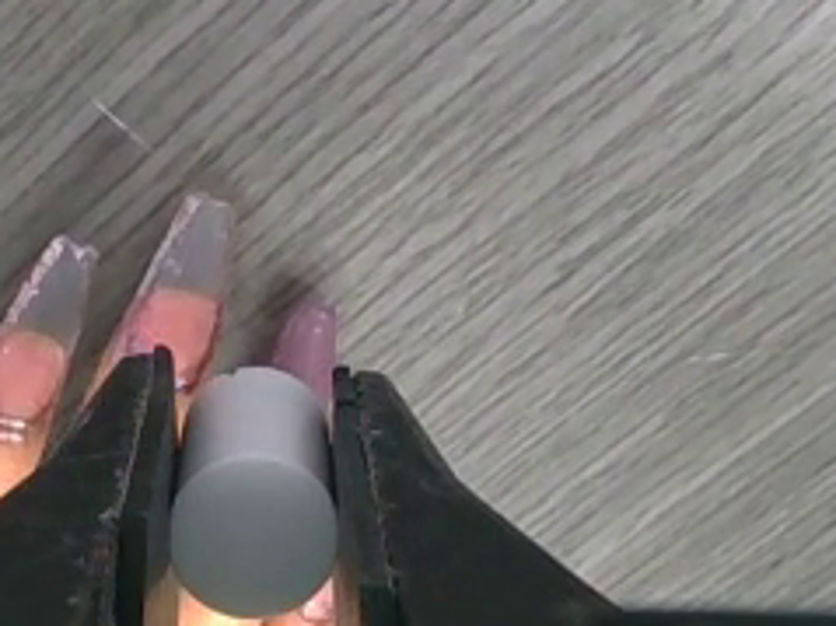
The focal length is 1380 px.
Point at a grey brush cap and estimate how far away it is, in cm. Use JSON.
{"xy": [253, 515], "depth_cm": 12.4}
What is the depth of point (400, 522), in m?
0.10
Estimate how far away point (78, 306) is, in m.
0.16
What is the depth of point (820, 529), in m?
0.20
